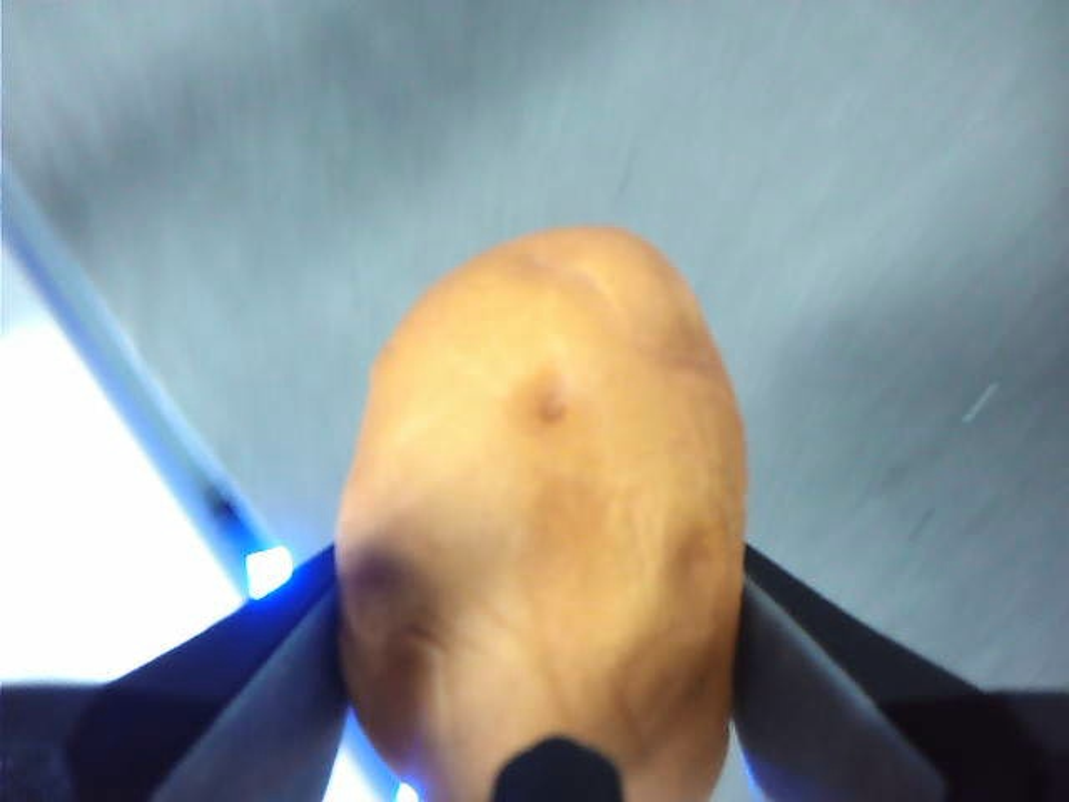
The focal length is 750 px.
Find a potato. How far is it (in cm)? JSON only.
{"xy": [545, 518], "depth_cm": 8.6}
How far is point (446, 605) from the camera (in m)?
0.086
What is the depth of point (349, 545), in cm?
9.8
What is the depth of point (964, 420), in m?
0.342
